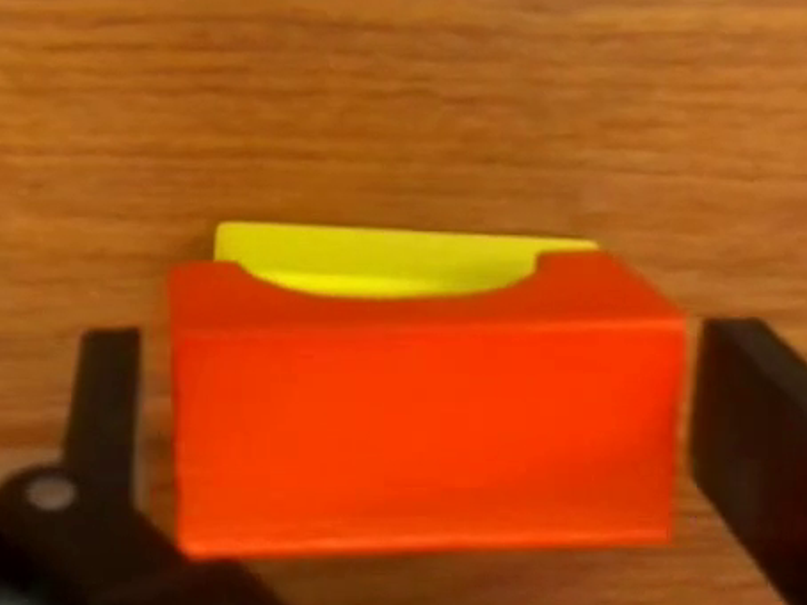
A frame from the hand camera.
I need the length of the red block at pixel (429, 433). In inches, please. Digits only. 2.4
Is the breadth of the red block at pixel (429, 433) smaller than 0.54 in? Reply YES or NO. NO
Quick one: depth of the red block at pixel (429, 433), in inches? Digits only. 6.1
